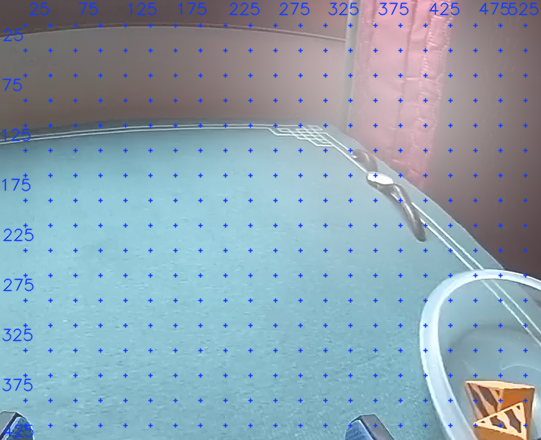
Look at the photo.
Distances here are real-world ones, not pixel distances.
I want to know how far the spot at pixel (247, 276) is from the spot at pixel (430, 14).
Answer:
Estimated: 37.1 centimeters.
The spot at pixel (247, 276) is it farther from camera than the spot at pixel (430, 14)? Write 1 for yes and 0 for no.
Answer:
0
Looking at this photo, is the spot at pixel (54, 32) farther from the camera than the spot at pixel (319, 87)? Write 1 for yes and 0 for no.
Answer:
0
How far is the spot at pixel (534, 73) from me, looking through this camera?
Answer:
47.8 centimeters from the camera.
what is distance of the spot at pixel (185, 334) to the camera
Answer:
24.7 centimeters or so.
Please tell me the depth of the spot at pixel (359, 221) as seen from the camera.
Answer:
Approximately 40.5 centimeters.
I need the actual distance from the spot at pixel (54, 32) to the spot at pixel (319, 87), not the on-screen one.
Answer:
That's roughly 39.5 centimeters.
